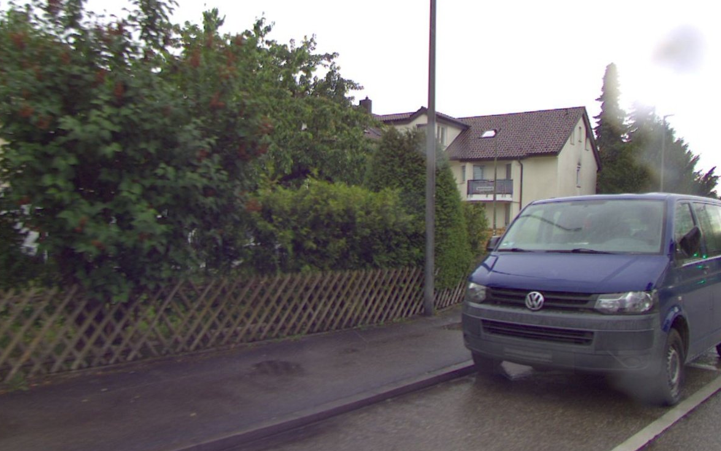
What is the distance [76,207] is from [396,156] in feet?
19.7

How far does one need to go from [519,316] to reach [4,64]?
5.40m

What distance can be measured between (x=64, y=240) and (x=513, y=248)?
4.57m

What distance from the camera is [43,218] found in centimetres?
538

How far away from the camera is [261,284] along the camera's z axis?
7.24 meters

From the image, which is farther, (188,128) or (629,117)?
(629,117)

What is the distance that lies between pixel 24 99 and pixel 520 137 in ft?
135

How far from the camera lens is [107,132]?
534 cm

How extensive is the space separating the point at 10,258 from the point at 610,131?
171ft

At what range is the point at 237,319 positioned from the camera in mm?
7184

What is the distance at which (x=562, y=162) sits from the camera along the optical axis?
1639 inches

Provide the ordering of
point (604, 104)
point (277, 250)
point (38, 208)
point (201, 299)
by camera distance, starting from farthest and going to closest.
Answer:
point (604, 104) → point (277, 250) → point (201, 299) → point (38, 208)

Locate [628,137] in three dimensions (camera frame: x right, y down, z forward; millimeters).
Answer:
(21100, -6741, 52478)

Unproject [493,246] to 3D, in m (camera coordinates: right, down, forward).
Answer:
(1.50, 0.22, 7.31)

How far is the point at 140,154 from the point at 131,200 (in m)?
0.46

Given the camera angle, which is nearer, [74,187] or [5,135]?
[5,135]

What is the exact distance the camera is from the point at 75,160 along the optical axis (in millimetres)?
5729

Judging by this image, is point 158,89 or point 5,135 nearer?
point 5,135

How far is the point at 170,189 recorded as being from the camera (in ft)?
19.2

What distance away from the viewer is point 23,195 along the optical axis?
17.2ft

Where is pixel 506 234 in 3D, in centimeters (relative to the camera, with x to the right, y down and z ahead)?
(160, 9, 715)

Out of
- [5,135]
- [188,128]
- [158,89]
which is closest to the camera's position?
[5,135]

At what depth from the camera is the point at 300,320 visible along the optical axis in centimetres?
788
